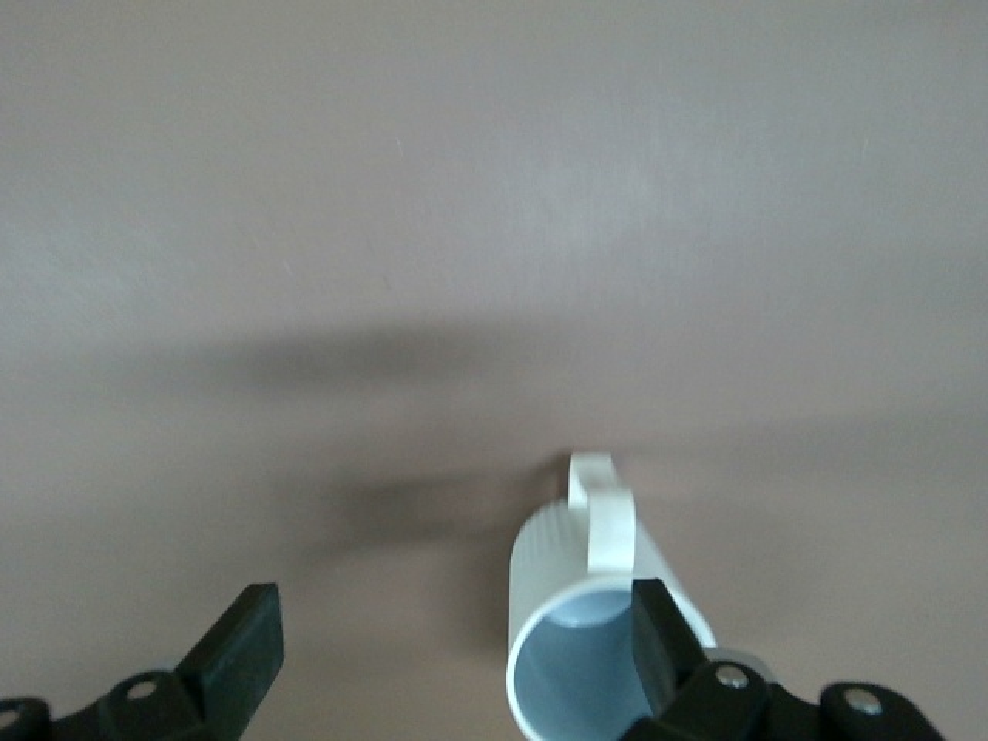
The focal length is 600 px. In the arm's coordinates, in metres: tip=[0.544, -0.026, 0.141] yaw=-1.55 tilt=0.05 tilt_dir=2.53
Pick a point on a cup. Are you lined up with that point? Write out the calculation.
Cup: at (581, 551)
Where the gripper would land: (481, 448)
Error right in the picture ≈ 0.042 m
Error up in the picture ≈ -0.026 m
Picture right, in the arm's axes = (cos(yaw), sin(yaw)) = (cos(-1.55), sin(-1.55)) = (0.021, -1.000)
Picture up, in the arm's axes = (-sin(yaw), cos(yaw)) = (1.000, 0.021)
Move = error right * picture right + error up * picture up = 0.042 * (0.021, -1.000) + (-0.026) * (1.000, 0.021) = (-0.025, -0.043) m
Target = tip + move = (0.544, -0.026) + (-0.025, -0.043) = (0.519, -0.069) m
Distance to move = sqrt((-0.025)^2 + (-0.043)^2) = 0.050 m
Lined up (within 0.02 m)? 0.050 >= 0.02, so no
